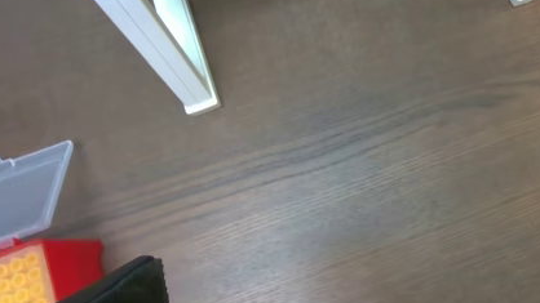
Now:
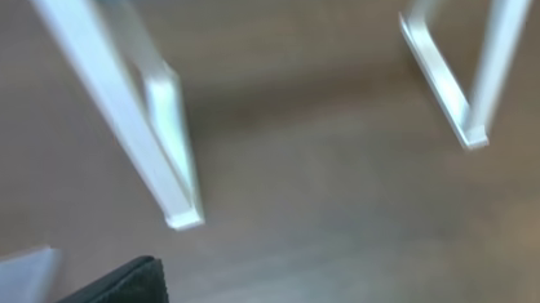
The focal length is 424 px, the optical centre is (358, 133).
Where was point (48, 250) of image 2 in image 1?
[65, 143]
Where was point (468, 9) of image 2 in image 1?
out of view
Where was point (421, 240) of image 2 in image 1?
[464, 113]
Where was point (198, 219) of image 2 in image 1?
[215, 103]
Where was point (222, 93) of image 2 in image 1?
out of view
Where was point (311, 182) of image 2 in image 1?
[336, 55]
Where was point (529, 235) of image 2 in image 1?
out of view
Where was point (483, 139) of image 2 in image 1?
out of view
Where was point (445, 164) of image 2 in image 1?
[490, 25]
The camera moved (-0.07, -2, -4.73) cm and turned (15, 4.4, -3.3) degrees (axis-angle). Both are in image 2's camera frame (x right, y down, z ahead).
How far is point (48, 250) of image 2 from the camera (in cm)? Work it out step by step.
Same point in image 1: (65, 143)
Lens distortion: small
Without the rotation = (65, 143) rotated by (-15, -4.4, 3.3) degrees = (-2, 241)
Parallax in x = -2 − 48 = -50 px
Pixels from centre = -2 − 358 = -360 px
Depth = (focal length × move right − pixels from centre × move ahead) ÷ parallax = (424 × (-0.07) − (-360) × (-4.73)) ÷ (-50) = (-29.68 − 1702.8) ÷ (-50) = -1732.48 ÷ (-50) = 34.6 cm
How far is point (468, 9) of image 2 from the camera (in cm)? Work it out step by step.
Same point in image 1: out of view, so can't triangulate
Estimated depth ≈ 53.7 cm
